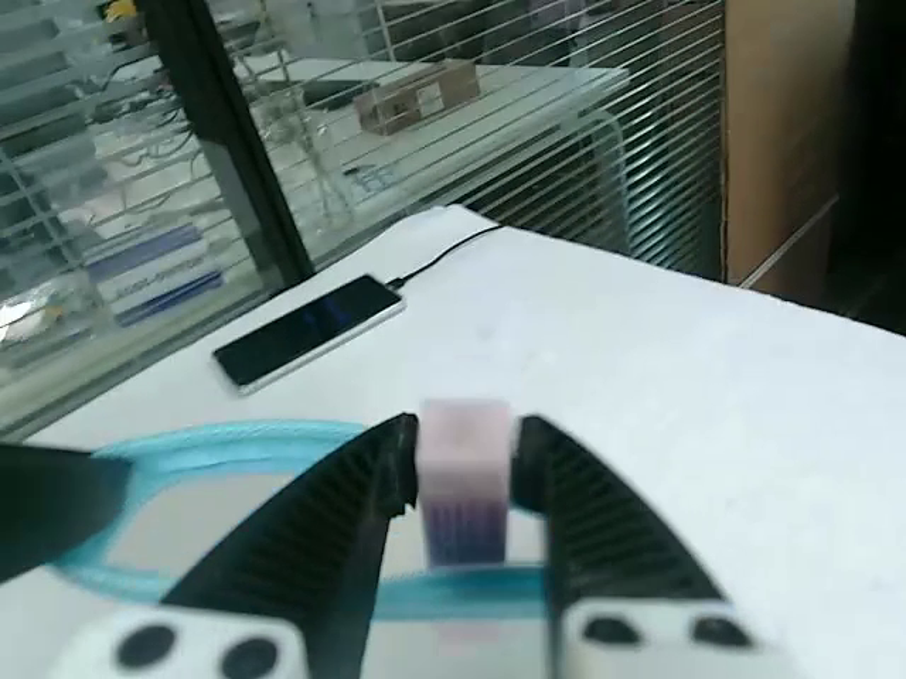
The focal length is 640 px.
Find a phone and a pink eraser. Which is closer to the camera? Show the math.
Phone: pixel (307, 334), depth ≈ 55.7 cm
Pink eraser: pixel (465, 488), depth ≈ 12.4 cm
Depths: 12.4 < 55.7
Closer: pink eraser
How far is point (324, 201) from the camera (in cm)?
73.1
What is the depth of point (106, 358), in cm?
65.2
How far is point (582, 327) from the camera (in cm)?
49.7
